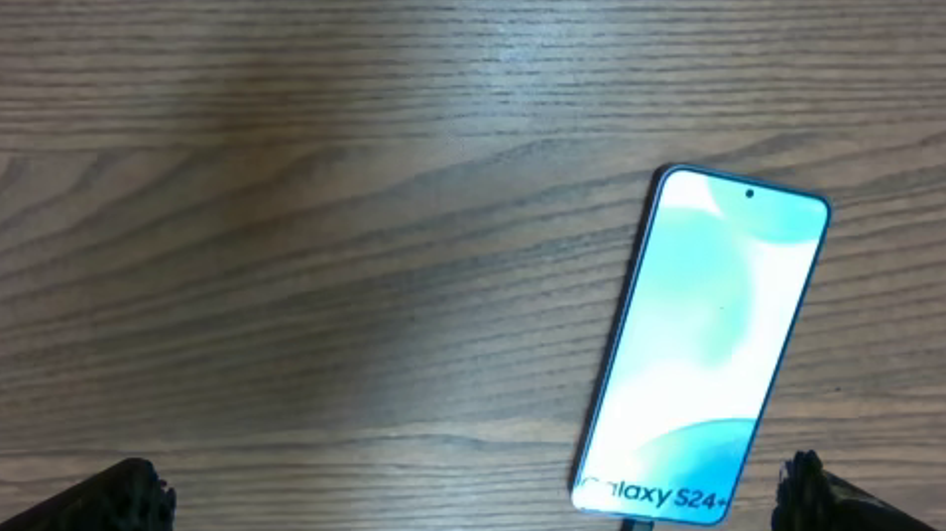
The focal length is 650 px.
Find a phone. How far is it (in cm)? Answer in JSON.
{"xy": [730, 238], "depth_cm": 26.2}
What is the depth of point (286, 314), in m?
0.262
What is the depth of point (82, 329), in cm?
25.5
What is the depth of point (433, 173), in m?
0.253
